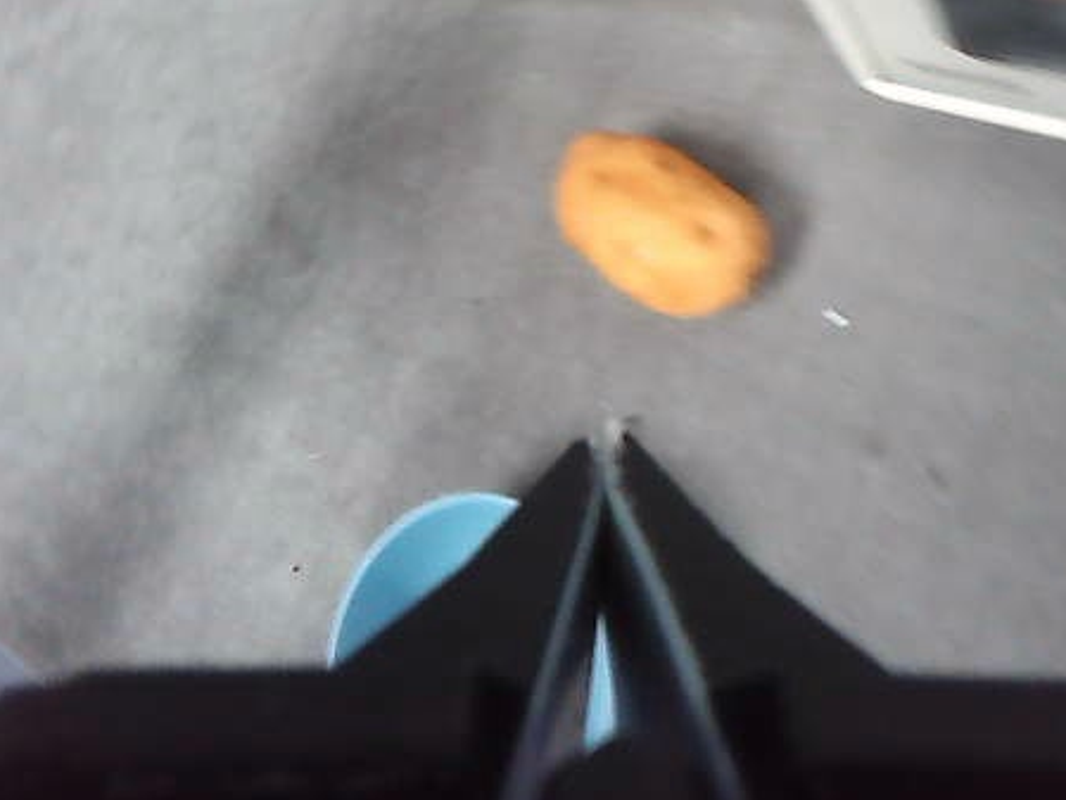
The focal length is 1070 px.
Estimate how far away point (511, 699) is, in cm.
7.0
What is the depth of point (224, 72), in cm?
60.8
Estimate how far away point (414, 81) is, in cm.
54.5
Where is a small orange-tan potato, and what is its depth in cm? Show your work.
Pixel: (665, 229)
Edges: (564, 163), (752, 288)
Size in the image = √((752 − 564)² + (288 − 163)²) = 226 px
Physical size ≈ 9.2 cm
Depth = focal length × physical size / size in the image = 1070 × 9.2 / 226 = 43.6 cm
